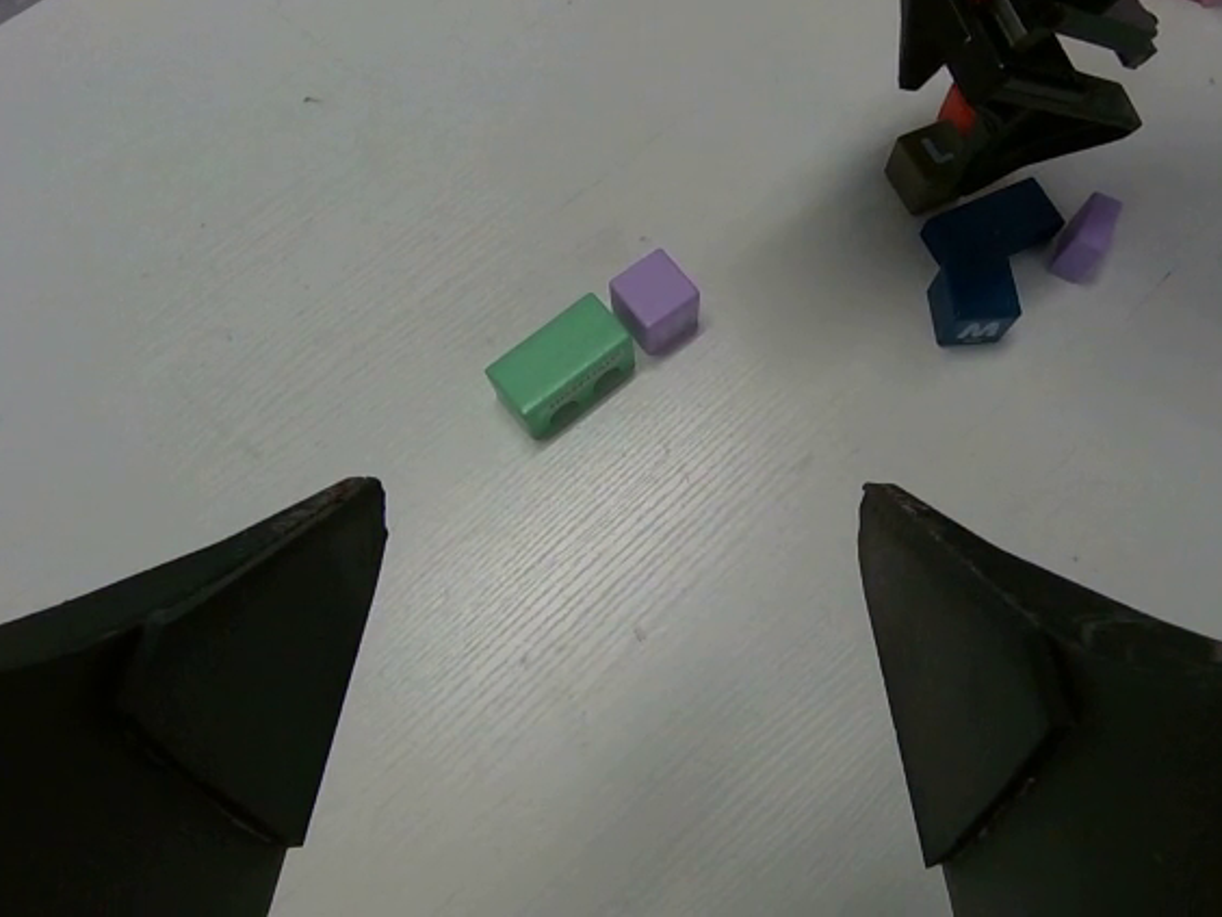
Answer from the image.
Q1. What is the length of the green block at its widest or tallest, whichever is longer? Reply in plain English.
A1. 6.0 cm or so.

Q2. Tell me if the green block is wider than 3 cm. (Y/N)
A2. Y

Q3. Width across the blue cube at pixel (x=973, y=298), please. Reply in plain English.
A3. Just about 3.7 cm.

Q4. Does the purple cube at pixel (x=655, y=300) measure less than 2 cm from side to side? (Y/N)
A4. N

Q5. What is the Euclidean distance between the purple cube at pixel (x=655, y=300) and the green block at pixel (x=564, y=369)? Reply in plain English.
A5. Looks like 5.0 cm.

